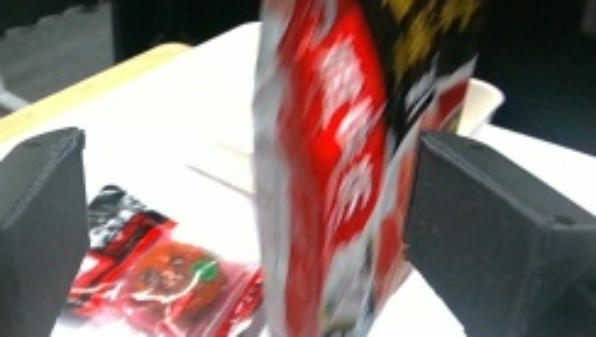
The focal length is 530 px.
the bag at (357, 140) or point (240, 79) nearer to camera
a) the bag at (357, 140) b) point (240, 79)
a)
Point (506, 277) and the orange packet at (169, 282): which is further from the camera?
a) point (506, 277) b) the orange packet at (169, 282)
b)
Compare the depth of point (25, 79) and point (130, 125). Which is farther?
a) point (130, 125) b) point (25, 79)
b)
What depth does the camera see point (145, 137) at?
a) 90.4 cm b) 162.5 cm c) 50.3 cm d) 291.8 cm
c)
